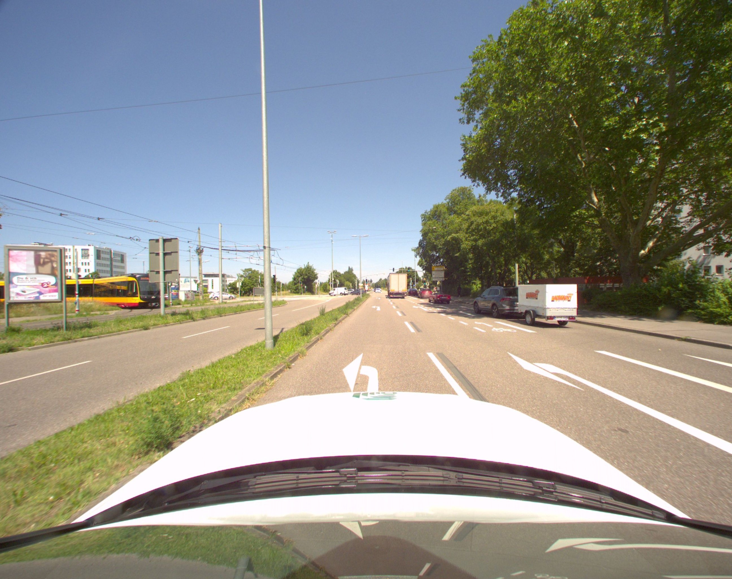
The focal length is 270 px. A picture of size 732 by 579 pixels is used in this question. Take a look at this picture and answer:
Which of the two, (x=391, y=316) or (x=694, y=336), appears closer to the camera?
(x=694, y=336)

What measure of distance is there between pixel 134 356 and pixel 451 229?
117ft

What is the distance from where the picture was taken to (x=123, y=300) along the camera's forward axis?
26713 mm

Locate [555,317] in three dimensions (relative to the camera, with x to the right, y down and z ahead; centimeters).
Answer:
(686, 109, 1021)

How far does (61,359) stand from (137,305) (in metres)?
23.6

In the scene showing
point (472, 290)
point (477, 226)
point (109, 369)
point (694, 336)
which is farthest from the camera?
point (472, 290)

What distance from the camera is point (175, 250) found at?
1516 centimetres

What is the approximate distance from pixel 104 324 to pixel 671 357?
1895 centimetres

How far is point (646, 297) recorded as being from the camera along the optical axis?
1271cm

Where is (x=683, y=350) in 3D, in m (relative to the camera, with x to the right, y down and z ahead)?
(7.41, 1.48, 6.49)

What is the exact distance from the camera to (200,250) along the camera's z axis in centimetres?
4066

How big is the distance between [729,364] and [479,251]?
2926cm

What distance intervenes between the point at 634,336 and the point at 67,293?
64.1 feet

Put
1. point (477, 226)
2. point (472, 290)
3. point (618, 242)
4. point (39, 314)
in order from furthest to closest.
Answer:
point (472, 290), point (477, 226), point (39, 314), point (618, 242)

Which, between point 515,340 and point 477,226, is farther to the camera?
point 477,226

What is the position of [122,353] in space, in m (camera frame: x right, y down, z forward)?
(-6.62, 1.72, 7.30)

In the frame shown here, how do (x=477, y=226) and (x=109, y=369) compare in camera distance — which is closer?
(x=109, y=369)

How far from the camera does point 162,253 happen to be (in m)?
15.1

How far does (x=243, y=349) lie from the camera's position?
645 centimetres

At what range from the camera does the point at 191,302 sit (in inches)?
1372

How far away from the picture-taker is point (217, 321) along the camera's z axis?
15.3 m

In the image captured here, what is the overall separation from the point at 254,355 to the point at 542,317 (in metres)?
10.9

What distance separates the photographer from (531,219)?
764 inches
